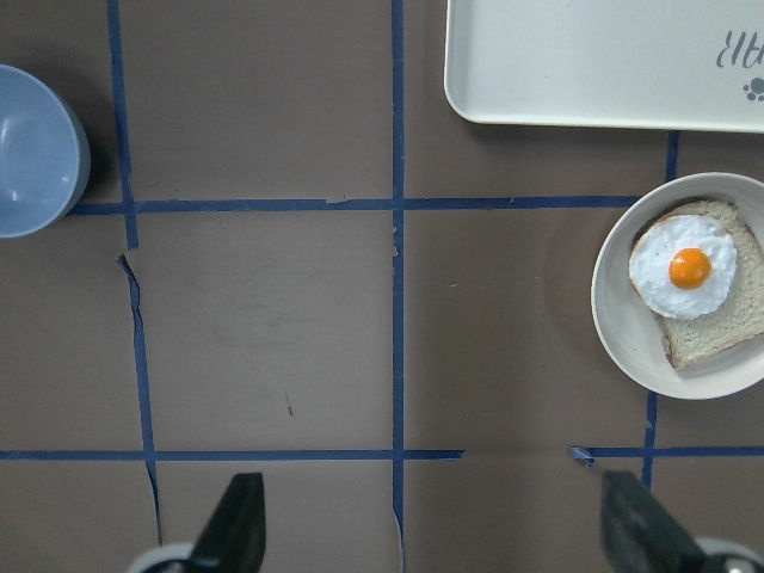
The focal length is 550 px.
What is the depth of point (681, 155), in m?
0.48
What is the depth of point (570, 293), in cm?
50.4
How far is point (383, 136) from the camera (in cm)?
48.0
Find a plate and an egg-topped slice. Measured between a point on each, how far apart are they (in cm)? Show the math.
Plate: pixel (629, 333), depth ≈ 50.3 cm
Egg-topped slice: pixel (683, 263), depth ≈ 46.8 cm
Offset in the image plane ≈ 7.0 cm
Depth offset = 50.3 − 46.8 = 3.5 cm
Total distance = √(offset in the image plane² + depth offset²) = √(7.0² + 3.5²) = 7.8 cm
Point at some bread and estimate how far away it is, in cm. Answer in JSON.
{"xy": [690, 340], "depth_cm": 49.4}
